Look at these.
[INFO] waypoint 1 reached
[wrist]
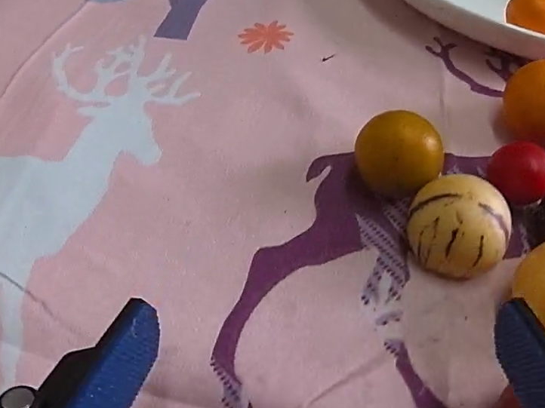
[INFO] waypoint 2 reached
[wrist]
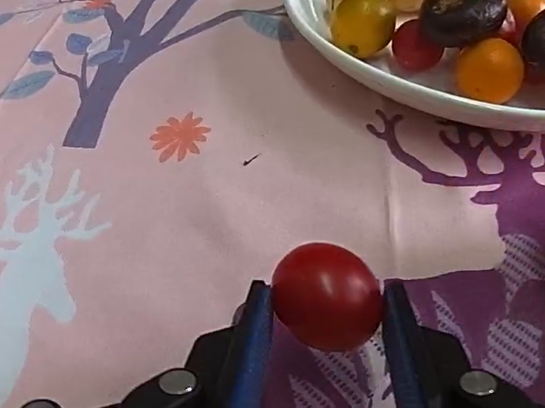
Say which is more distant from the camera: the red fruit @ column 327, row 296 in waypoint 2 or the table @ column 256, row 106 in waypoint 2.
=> the table
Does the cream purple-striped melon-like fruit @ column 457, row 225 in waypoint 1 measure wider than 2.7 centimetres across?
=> yes
